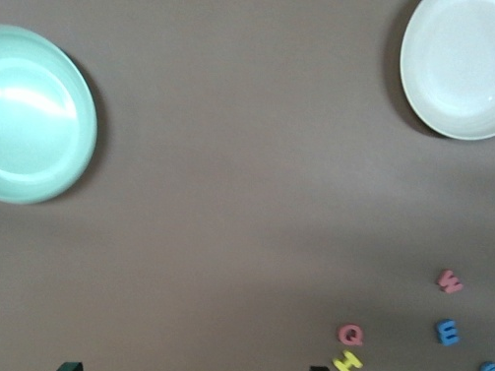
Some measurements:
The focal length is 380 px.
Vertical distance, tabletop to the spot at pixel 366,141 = 0 cm.
